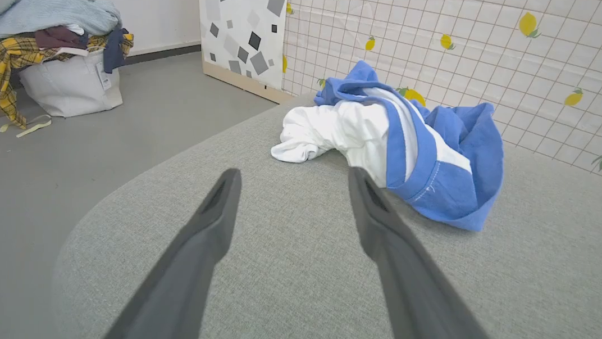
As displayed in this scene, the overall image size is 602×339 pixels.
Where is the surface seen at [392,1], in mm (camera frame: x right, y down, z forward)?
(290, -536, 868)

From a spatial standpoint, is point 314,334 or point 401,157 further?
point 401,157

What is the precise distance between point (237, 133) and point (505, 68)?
0.83 meters

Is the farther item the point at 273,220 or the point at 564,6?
the point at 564,6

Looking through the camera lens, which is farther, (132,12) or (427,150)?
(132,12)

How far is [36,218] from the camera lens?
0.71 m

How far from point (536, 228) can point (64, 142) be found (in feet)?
4.41

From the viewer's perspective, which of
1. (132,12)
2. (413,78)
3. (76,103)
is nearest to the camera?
(413,78)

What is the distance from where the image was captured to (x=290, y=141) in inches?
12.82

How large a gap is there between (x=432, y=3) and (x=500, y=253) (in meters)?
0.84

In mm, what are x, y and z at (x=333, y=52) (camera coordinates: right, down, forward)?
(123, -454, 1057)

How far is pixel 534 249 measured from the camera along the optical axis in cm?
24.9

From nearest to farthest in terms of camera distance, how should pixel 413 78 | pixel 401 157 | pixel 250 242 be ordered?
pixel 250 242 < pixel 401 157 < pixel 413 78

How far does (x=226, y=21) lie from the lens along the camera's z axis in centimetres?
127.5

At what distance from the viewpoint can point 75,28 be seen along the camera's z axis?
931 millimetres

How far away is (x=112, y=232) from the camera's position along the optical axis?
220 mm

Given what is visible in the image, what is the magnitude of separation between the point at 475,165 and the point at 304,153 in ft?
0.58

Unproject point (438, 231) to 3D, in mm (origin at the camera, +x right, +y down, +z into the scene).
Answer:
(123, 55, 257)

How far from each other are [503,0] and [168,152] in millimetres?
1114

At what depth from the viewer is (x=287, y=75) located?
1226mm

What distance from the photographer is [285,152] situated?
1.072 feet

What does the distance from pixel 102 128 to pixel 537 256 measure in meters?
1.33

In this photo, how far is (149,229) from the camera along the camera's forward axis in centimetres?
23.0
